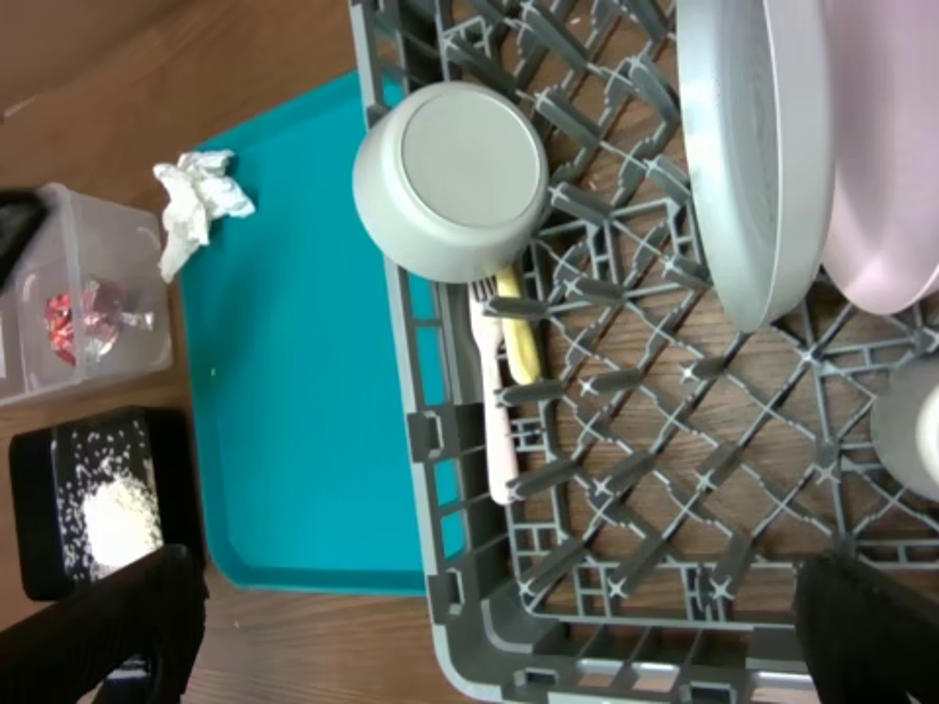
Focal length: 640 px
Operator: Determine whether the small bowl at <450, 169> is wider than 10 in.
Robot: no
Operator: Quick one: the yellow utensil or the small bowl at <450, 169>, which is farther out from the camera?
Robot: the yellow utensil
